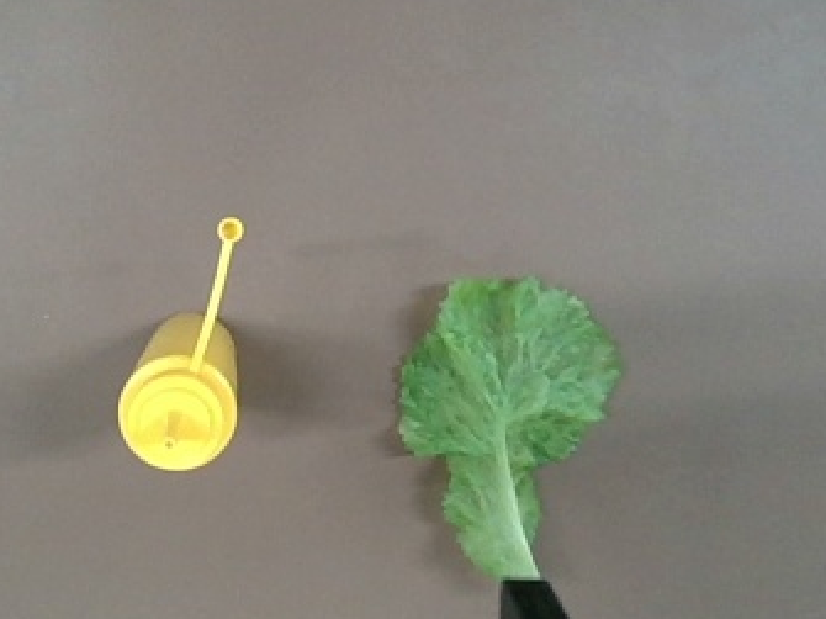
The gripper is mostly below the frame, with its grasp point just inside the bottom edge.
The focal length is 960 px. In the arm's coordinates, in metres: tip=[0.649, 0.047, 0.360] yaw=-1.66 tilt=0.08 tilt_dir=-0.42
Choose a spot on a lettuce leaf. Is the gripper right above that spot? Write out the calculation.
Lettuce leaf: at (506, 400)
Spot straight below the gripper: (249, 337)
Gap right in the picture: about 0.138 m
Gap up in the picture: about -0.034 m
Picture right, in the arm's axes = (cos(yaw), sin(yaw)) = (cos(-1.66), sin(-1.66)) = (-0.089, -0.996)
Picture up, in the arm's axes = (-sin(yaw), cos(yaw)) = (0.996, -0.089)
Move = gap right * picture right + gap up * picture up = 0.138 * (-0.089, -0.996) + (-0.034) * (0.996, -0.089) = (-0.046, -0.134) m
New position = tip + move = (0.649, 0.047) + (-0.046, -0.134) = (0.603, -0.087) m
Distance to move = sqrt((-0.046)^2 + (-0.134)^2) = 0.142 m
Lined up (within 0.02 m)? 0.142 >= 0.02, so no
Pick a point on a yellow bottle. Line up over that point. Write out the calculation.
Yellow bottle: at (181, 400)
Spot straight below the gripper: (249, 337)
Gap right in the picture: about -0.025 m
Gap up in the picture: about -0.004 m
Picture right, in the arm's axes = (cos(yaw), sin(yaw)) = (cos(-1.66), sin(-1.66)) = (-0.089, -0.996)
Picture up, in the arm's axes = (-sin(yaw), cos(yaw)) = (0.996, -0.089)
Move = gap right * picture right + gap up * picture up = -0.025 * (-0.089, -0.996) + (-0.004) * (0.996, -0.089) = (-0.002, 0.025) m
New position = tip + move = (0.649, 0.047) + (-0.002, 0.025) = (0.647, 0.072) m
Distance to move = sqrt((-0.002)^2 + 0.025^2) = 0.025 m
Lined up before moving (within 0.02 m)? 0.025 >= 0.02, so no
